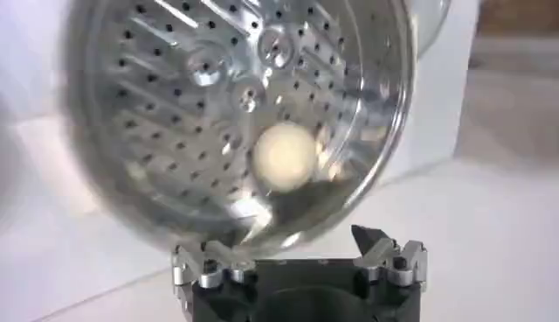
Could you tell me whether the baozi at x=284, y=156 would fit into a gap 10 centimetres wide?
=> Yes
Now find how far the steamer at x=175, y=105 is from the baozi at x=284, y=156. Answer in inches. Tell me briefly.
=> Straight-line distance, the baozi at x=284, y=156 to the steamer at x=175, y=105: 4.6 inches.
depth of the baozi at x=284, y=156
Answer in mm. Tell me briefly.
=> The z-distance from the camera to the baozi at x=284, y=156 is 307 millimetres.
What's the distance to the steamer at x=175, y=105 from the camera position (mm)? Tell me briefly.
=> Looking through the camera, the steamer at x=175, y=105 is about 268 millimetres away.
